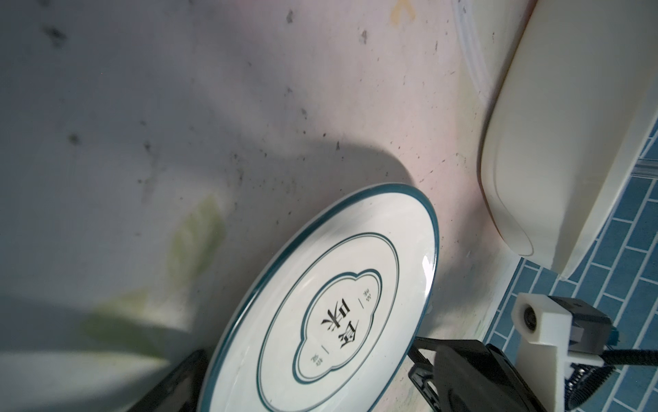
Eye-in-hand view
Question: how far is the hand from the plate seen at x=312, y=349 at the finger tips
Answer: 4.1 cm

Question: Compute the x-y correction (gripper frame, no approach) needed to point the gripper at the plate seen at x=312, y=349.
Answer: left: 0.6 cm, then down: 3.3 cm

